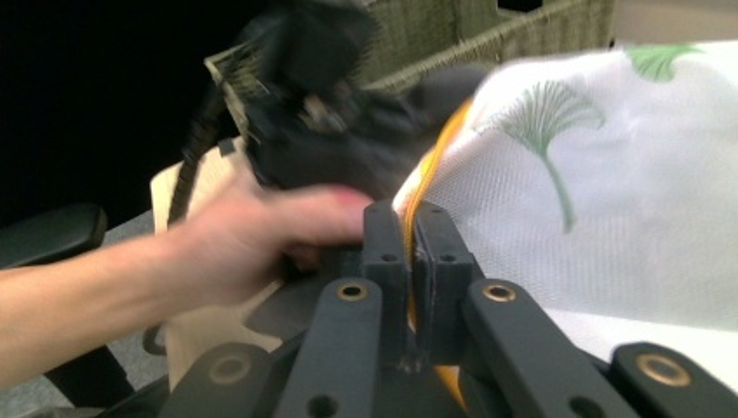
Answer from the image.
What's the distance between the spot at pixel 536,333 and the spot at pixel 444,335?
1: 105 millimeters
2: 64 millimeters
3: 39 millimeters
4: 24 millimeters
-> 4
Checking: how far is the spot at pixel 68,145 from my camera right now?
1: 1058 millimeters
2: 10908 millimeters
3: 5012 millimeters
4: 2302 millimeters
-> 1
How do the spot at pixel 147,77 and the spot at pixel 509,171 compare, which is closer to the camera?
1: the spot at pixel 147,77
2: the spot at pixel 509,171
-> 2
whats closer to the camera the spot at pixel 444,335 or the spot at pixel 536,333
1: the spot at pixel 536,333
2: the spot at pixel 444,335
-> 1
